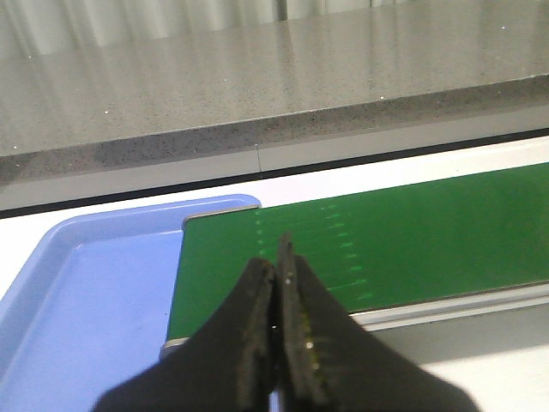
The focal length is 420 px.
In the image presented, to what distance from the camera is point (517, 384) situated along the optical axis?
0.313 metres

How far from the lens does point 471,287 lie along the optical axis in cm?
31.0

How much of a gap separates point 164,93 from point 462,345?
0.581 metres

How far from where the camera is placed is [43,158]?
1.889 feet

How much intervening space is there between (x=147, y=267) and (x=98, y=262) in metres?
0.067

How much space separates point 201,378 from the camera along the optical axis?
0.065m

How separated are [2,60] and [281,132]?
0.956 meters

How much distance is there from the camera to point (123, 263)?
0.490 meters

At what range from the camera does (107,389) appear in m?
0.353

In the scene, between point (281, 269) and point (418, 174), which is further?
point (418, 174)

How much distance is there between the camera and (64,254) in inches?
20.11

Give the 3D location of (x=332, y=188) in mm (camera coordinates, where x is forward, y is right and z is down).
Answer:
(569, 77, 2)

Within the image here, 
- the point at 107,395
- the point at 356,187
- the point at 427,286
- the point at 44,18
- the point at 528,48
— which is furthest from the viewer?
the point at 44,18

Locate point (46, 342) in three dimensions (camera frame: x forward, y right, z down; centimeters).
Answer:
(40.4, -21.7, 14.8)

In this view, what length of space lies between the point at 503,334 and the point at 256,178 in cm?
37.3

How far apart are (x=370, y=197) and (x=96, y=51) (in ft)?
3.197

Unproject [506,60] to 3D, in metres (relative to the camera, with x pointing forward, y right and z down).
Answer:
(0.624, 0.340, -0.186)

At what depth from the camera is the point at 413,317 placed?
312 millimetres

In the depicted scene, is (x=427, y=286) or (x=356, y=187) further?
(x=356, y=187)

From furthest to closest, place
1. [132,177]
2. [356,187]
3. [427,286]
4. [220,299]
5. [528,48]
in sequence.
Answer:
1. [528,48]
2. [132,177]
3. [356,187]
4. [220,299]
5. [427,286]

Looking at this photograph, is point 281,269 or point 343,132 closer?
point 281,269

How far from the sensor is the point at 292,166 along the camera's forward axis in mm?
613

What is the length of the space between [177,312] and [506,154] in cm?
48.2
